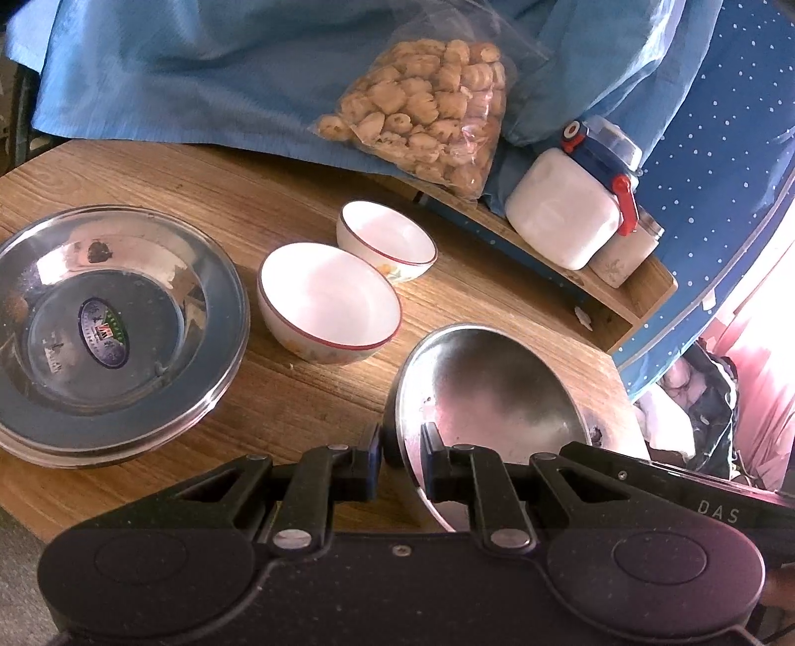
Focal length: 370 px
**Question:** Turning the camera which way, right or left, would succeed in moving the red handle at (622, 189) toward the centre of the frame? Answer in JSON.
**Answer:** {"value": "right"}

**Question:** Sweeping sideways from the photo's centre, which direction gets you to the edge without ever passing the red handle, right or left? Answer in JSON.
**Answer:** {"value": "left"}

